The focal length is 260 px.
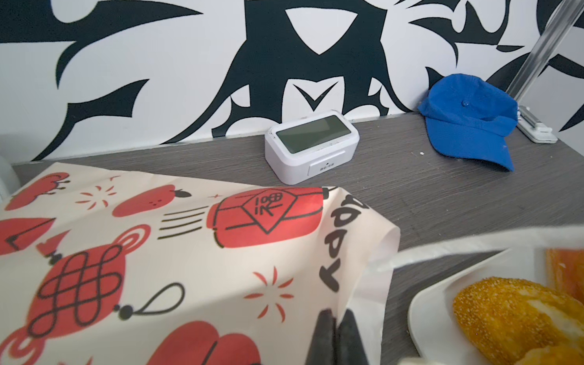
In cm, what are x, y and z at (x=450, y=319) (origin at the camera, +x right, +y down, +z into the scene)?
(17.3, 14.0, 26.5)

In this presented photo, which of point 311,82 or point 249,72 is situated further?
point 311,82

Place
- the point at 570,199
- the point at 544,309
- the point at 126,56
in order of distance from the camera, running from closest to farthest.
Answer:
the point at 544,309 → the point at 126,56 → the point at 570,199

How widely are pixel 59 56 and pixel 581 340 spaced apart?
1.973 ft

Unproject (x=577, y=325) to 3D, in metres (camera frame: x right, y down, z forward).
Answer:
(0.259, 0.123, 0.203)

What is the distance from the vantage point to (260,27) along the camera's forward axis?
382 millimetres

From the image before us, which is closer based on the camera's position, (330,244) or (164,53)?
(330,244)

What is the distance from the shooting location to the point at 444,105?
20.51 inches

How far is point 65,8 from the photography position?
32.1cm

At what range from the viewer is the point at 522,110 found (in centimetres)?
54.9

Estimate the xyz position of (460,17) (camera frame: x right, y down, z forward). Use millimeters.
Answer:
(329, -301, 461)

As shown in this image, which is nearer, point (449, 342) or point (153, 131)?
point (449, 342)

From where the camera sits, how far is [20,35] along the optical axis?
0.328m

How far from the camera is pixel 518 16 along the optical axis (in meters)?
0.497

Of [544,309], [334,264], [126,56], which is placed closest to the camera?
[334,264]

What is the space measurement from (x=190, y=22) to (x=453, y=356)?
47.1 cm

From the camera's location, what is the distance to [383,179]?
402mm

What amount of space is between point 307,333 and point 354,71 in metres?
0.454

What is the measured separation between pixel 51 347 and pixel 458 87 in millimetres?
689

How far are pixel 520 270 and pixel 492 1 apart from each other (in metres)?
0.481

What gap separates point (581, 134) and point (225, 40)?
2.603ft

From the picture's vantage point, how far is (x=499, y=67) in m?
0.581

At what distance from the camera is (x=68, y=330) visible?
0.148m
